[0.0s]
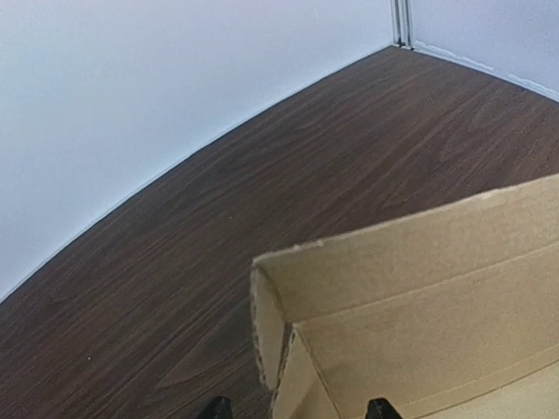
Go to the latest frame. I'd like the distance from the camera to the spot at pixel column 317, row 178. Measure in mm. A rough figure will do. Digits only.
380
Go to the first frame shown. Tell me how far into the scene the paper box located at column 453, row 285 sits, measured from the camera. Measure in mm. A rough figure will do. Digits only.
99
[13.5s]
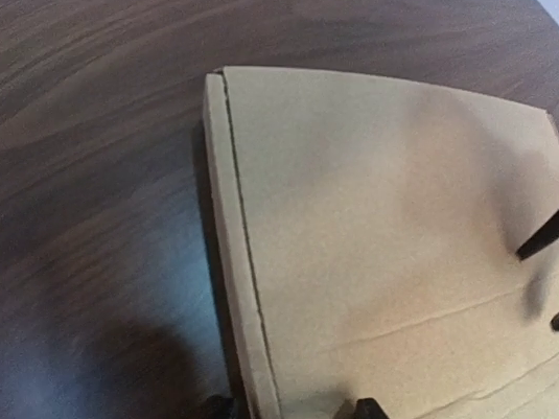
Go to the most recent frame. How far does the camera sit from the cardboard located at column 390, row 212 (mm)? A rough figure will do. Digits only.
113
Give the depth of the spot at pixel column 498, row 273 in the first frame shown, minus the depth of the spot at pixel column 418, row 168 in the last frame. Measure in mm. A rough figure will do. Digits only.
-25
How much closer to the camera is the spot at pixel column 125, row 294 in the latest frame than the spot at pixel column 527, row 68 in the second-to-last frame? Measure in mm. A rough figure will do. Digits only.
337
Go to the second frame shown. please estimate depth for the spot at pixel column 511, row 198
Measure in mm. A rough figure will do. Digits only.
136
